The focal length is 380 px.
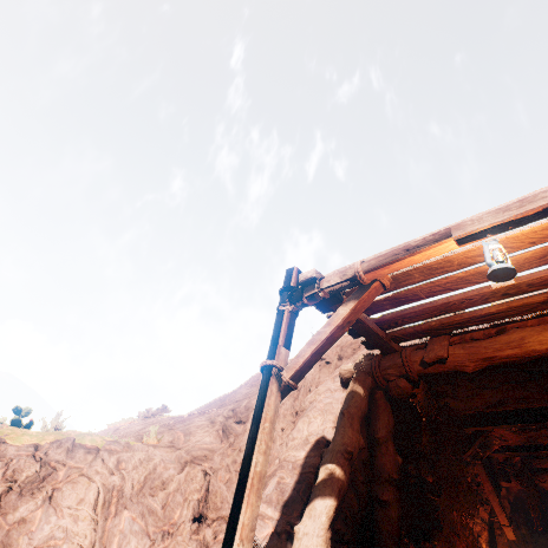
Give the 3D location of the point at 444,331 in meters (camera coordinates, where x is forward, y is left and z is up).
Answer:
(5.93, -2.61, -0.89)

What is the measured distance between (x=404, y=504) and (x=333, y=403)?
2142 mm

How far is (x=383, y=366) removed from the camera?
642cm

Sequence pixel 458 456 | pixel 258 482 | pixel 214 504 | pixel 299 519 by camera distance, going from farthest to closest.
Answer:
pixel 458 456 → pixel 214 504 → pixel 299 519 → pixel 258 482

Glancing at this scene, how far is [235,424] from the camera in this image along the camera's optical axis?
8072 millimetres

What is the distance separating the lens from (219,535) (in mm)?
5437

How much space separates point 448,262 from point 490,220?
40.4 inches

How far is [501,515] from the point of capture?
817 cm

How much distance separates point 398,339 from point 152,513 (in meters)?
4.53

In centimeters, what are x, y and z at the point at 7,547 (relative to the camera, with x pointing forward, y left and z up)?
(385, 279, -287)

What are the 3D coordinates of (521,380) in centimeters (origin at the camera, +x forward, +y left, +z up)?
(633, -401, -175)

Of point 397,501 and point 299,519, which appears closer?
point 299,519

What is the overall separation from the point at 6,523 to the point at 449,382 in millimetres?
6573

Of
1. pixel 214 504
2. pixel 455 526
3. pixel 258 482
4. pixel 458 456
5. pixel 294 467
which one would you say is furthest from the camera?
pixel 458 456

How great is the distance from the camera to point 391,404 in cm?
716

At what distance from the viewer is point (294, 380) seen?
15.9ft

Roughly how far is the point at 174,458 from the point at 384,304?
176 inches

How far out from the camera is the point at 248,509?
4046 mm

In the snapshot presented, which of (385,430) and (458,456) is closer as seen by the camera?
(385,430)

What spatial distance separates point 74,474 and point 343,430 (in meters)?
3.85

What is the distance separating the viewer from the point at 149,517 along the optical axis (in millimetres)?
5204

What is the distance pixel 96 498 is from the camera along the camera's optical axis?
5002 mm

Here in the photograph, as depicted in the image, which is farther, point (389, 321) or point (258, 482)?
point (389, 321)
